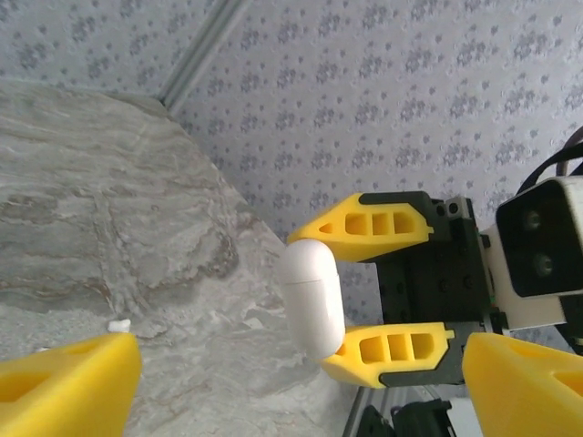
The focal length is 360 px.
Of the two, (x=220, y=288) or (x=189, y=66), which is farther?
(x=189, y=66)

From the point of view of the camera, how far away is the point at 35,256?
0.378 meters

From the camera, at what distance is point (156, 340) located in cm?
41.1

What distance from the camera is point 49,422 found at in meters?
0.063

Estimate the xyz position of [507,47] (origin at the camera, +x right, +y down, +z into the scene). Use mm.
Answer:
(374, -293, 606)

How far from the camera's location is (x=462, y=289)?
0.575 feet

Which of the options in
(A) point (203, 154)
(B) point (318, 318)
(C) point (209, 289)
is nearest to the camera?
(B) point (318, 318)

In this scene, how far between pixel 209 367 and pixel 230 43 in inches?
26.40

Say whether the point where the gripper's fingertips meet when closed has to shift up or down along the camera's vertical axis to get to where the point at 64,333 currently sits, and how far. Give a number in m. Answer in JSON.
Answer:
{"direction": "down", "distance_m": 0.078}

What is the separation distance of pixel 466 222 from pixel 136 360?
0.160 m

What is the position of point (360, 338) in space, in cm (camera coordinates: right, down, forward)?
(3.0, 5.1, 15.1)

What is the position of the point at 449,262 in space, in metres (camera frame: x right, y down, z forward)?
(0.081, 0.022, 0.181)

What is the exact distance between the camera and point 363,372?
0.487ft

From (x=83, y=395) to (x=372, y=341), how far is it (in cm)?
11.5

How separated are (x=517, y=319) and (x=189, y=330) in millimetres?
378

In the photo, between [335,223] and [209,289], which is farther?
[209,289]

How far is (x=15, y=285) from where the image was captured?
346 mm

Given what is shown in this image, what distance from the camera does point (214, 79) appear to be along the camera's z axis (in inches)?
32.24

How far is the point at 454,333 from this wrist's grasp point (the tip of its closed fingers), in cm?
10.2

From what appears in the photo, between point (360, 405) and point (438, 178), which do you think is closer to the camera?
point (360, 405)

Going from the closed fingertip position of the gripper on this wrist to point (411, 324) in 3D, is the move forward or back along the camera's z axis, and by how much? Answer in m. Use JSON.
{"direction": "forward", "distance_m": 0.066}

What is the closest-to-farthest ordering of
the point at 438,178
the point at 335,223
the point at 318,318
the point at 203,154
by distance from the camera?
the point at 318,318 < the point at 335,223 < the point at 438,178 < the point at 203,154

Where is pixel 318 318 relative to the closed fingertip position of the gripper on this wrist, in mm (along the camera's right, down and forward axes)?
(9, 4, 45)

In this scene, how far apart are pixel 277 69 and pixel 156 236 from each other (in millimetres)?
454

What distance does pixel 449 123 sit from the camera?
0.662 m

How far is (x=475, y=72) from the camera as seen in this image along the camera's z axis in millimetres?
630

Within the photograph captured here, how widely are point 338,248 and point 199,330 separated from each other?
343 millimetres
